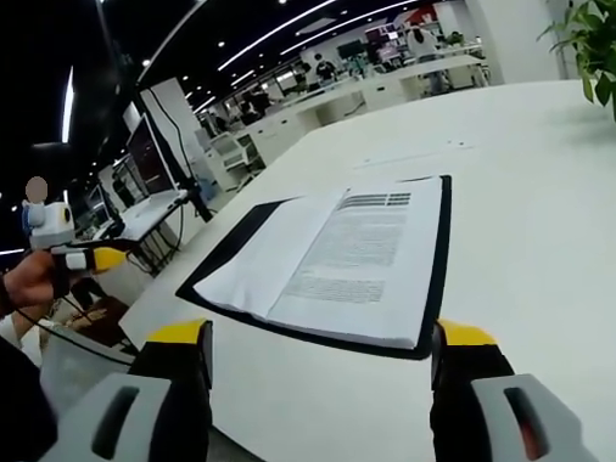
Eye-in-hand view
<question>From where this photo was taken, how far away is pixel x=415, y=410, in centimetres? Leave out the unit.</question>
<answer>15.5</answer>
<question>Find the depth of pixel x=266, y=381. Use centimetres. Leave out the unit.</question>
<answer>24.1</answer>
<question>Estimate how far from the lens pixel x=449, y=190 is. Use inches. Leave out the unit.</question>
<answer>14.1</answer>
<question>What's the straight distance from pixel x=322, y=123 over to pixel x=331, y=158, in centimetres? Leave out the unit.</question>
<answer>272.5</answer>
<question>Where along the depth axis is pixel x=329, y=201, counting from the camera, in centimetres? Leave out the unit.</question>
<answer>49.4</answer>
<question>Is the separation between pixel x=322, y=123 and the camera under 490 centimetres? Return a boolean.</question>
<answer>true</answer>
